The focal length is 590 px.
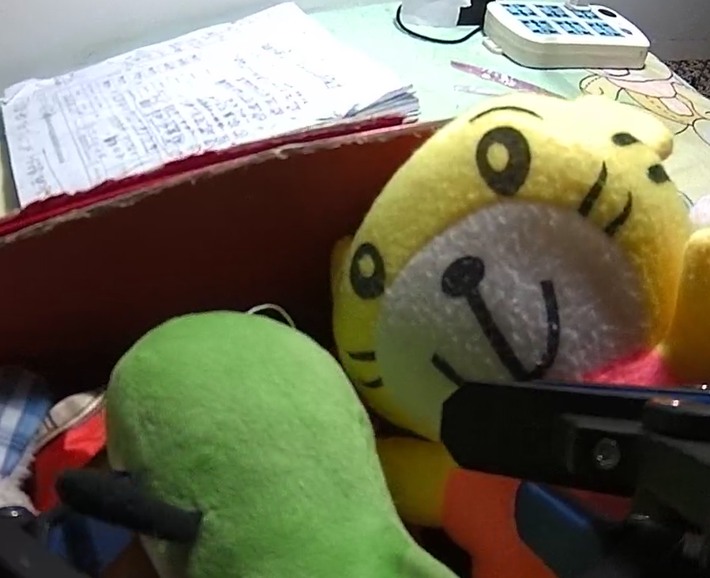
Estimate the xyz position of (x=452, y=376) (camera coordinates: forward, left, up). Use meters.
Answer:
(0.151, -0.026, -0.023)

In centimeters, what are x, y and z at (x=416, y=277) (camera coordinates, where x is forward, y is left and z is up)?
(15.9, -1.7, 0.3)

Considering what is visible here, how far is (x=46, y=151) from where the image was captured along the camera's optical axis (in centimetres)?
35.8

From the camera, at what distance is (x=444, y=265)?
0.154m

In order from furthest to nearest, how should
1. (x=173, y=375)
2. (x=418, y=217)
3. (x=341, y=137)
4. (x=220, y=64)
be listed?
1. (x=220, y=64)
2. (x=341, y=137)
3. (x=418, y=217)
4. (x=173, y=375)

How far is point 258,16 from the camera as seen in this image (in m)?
0.508

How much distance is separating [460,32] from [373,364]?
47.7 centimetres

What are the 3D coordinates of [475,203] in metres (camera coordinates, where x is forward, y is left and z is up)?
(0.152, -0.032, 0.023)

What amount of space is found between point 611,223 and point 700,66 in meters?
0.999

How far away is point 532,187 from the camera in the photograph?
0.144 metres

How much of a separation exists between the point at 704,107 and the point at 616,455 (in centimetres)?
57.6

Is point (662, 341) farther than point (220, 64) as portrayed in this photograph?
No

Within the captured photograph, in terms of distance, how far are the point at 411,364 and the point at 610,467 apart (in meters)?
0.087

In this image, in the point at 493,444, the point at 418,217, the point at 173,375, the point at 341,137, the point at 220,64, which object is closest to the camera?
the point at 493,444

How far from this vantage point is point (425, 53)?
504 millimetres

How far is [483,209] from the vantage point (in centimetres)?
15.0

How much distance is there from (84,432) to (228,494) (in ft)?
0.286

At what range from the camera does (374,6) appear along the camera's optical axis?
0.571 metres

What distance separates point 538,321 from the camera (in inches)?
5.54

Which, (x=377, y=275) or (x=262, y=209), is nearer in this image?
(x=377, y=275)

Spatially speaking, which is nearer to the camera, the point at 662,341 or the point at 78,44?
the point at 662,341

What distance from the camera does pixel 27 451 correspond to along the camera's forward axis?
0.558 feet

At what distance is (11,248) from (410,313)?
122mm
